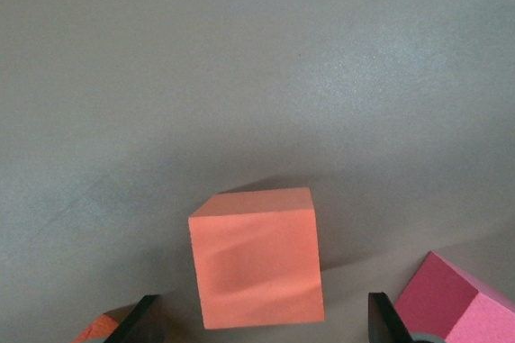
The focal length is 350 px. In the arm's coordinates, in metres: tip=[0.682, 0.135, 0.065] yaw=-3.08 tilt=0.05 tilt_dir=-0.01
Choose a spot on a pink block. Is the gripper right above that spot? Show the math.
Pink block: pixel (444, 303)
Spot straight below the gripper: (268, 285)
Gap right in the picture ~ 0.097 m
Gap up in the picture ~ -0.020 m
Picture right, in the arm's axes = (cos(yaw), sin(yaw)) = (cos(-3.08), sin(-3.08)) = (-0.998, -0.062)
Picture up, in the arm's axes = (-sin(yaw), cos(yaw)) = (0.062, -0.998)
Move = gap right * picture right + gap up * picture up = 0.097 * (-0.998, -0.062) + (-0.020) * (0.062, -0.998) = (-0.098, 0.014) m
Target = tip + move = (0.682, 0.135) + (-0.098, 0.014) = (0.584, 0.149) m
Distance to move = sqrt((-0.098)**2 + 0.014**2) = 0.099 m
Lined up (within 0.02 m)? 0.099 >= 0.02, so no
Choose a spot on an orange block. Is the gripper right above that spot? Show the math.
Orange block: pixel (254, 239)
Spot straight below the gripper: (268, 285)
Gap right in the picture ~ -0.007 m
Gap up in the picture ~ 0.024 m
Picture right, in the arm's axes = (cos(yaw), sin(yaw)) = (cos(-3.08), sin(-3.08)) = (-0.998, -0.062)
Picture up, in the arm's axes = (-sin(yaw), cos(yaw)) = (0.062, -0.998)
Move = gap right * picture right + gap up * picture up = -0.007 * (-0.998, -0.062) + 0.024 * (0.062, -0.998) = (0.008, -0.024) m
Target = tip + move = (0.682, 0.135) + (0.008, -0.024) = (0.690, 0.111) m
Distance to move = sqrt(0.008**2 + (-0.024)**2) = 0.025 m
Lined up (within 0.02 m)? 0.025 >= 0.02, so no
